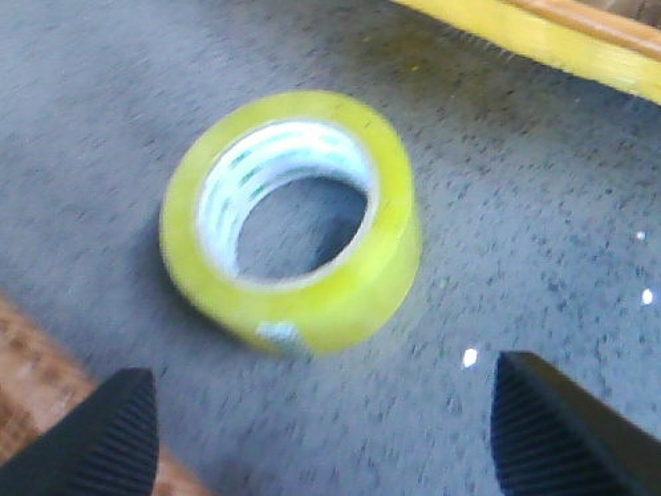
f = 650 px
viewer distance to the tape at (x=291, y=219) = 33 cm
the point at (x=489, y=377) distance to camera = 28 cm
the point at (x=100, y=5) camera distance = 43 cm
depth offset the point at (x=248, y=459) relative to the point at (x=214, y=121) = -9 cm
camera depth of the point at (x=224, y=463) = 29 cm
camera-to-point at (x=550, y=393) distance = 10 cm
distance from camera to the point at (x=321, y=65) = 37 cm
